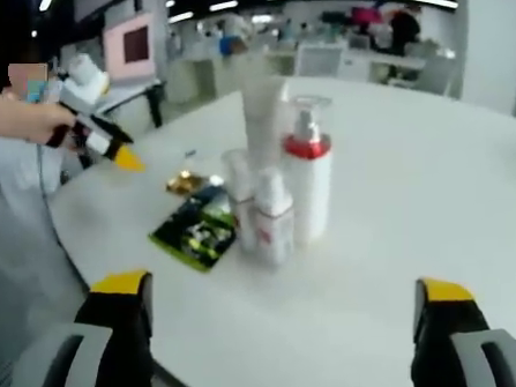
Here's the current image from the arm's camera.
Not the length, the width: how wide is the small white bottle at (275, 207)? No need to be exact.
about 35 millimeters
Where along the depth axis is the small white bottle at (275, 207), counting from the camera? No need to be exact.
about 207 millimeters
